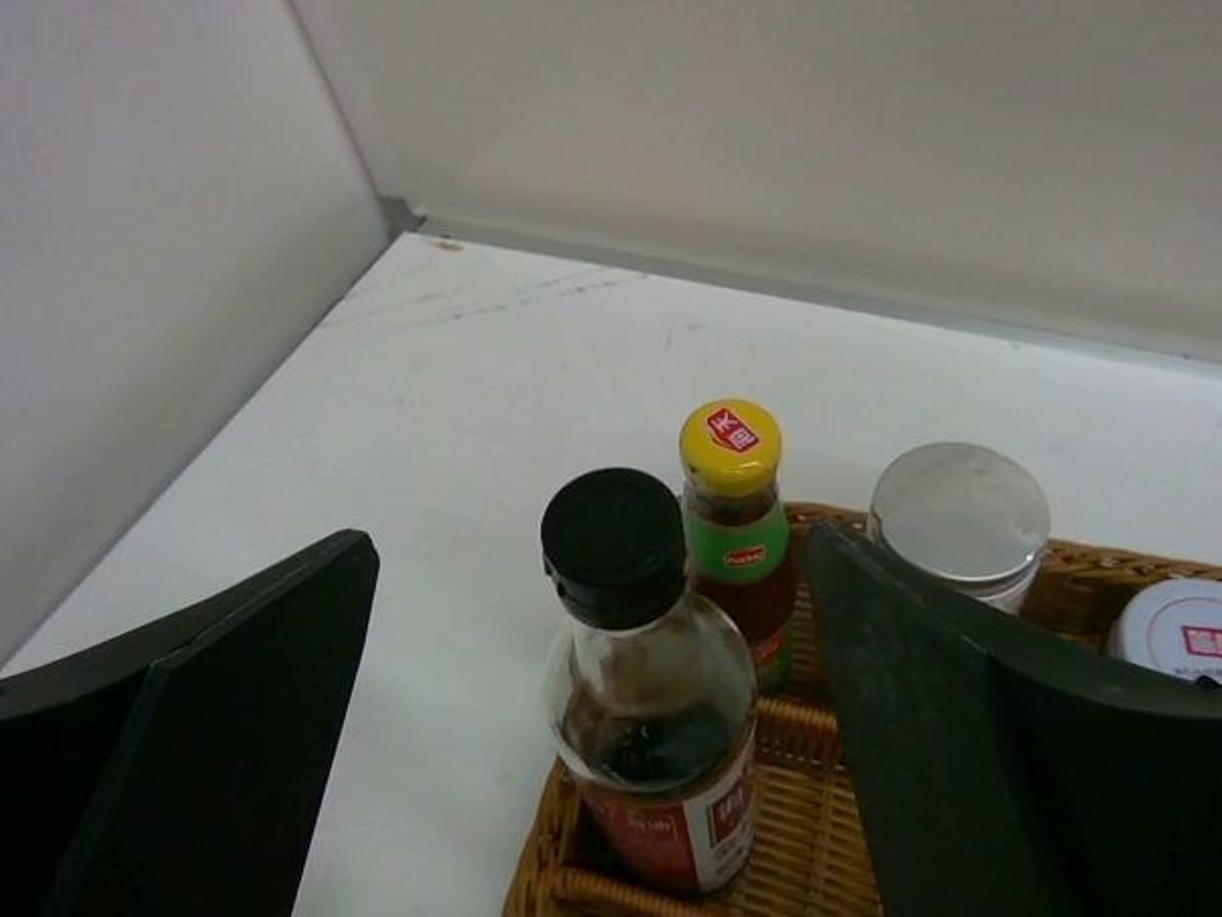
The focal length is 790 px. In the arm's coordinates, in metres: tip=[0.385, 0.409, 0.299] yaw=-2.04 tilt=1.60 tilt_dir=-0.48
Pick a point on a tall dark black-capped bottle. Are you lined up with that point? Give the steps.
Tall dark black-capped bottle: at (642, 696)
Going straight down, the gripper lands at: (610, 603)
Offset right in the picture ≈ -0.002 m
Offset up in the picture ≈ 0.004 m
Picture right, in the arm's axes = (cos(yaw), sin(yaw)) = (cos(-2.04), sin(-2.04)) = (-0.452, -0.892)
Picture up, in the arm's axes = (-sin(yaw), cos(yaw)) = (0.892, -0.452)
Move = offset right × picture right + offset up × picture up = -0.002 × (-0.452, -0.892) + 0.004 × (0.892, -0.452) = (0.004, 0.000) m
Goal = tip + move = (0.385, 0.409) + (0.004, 0.000) = (0.389, 0.409) m
Length of the move = √(0.004² + 0.000²) = 0.004 m
Lined up (within 0.02 m)? 0.004 < 0.02, so yes
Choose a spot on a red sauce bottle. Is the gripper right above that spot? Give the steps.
Red sauce bottle: at (736, 533)
Going straight down, the gripper lands at: (610, 603)
Offset right in the picture ≈ 0.028 m
Offset up in the picture ≈ 0.073 m
Picture right, in the arm's axes = (cos(yaw), sin(yaw)) = (cos(-2.04), sin(-2.04)) = (-0.452, -0.892)
Picture up, in the arm's axes = (-sin(yaw), cos(yaw)) = (0.892, -0.452)
Move = offset right × picture right + offset up × picture up = 0.028 × (-0.452, -0.892) + 0.073 × (0.892, -0.452) = (0.052, -0.058) m
Goal = tip + move = (0.385, 0.409) + (0.052, -0.058) = (0.437, 0.351) m
Length of the move = √(0.052² + (-0.058)²) = 0.078 m
Lined up (within 0.02 m)? 0.078 ≥ 0.02, so no
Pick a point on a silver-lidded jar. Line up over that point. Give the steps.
Silver-lidded jar: at (959, 521)
Going straight down, the gripper lands at: (610, 603)
Offset right in the picture ≈ 0.103 m
Offset up in the picture ≈ 0.071 m
Picture right, in the arm's axes = (cos(yaw), sin(yaw)) = (cos(-2.04), sin(-2.04)) = (-0.452, -0.892)
Picture up, in the arm's axes = (-sin(yaw), cos(yaw)) = (0.892, -0.452)
Move = offset right × picture right + offset up × picture up = 0.103 × (-0.452, -0.892) + 0.071 × (0.892, -0.452) = (0.017, -0.124) m
Goal = tip + move = (0.385, 0.409) + (0.017, -0.124) = (0.402, 0.285) m
Length of the move = √(0.017² + (-0.124)²) = 0.125 m
Already lined up (within 0.02 m)? 0.125 ≥ 0.02, so no
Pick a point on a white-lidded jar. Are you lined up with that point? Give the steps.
White-lidded jar: at (1194, 632)
Going straight down, the gripper lands at: (610, 603)
Offset right in the picture ≈ 0.188 m
Offset up in the picture ≈ 0.050 m (measured in the arm's xy plane; from this camera angle, the point appears below the landing spot)
Picture right, in the arm's axes = (cos(yaw), sin(yaw)) = (cos(-2.04), sin(-2.04)) = (-0.452, -0.892)
Picture up, in the arm's axes = (-sin(yaw), cos(yaw)) = (0.892, -0.452)
Move = offset right × picture right + offset up × picture up = 0.188 × (-0.452, -0.892) + 0.050 × (0.892, -0.452) = (-0.040, -0.190) m
Goal = tip + move = (0.385, 0.409) + (-0.040, -0.190) = (0.345, 0.219) m
Length of the move = √((-0.040)² + (-0.190)²) = 0.194 m
Lined up (within 0.02 m)? 0.194 ≥ 0.02, so no
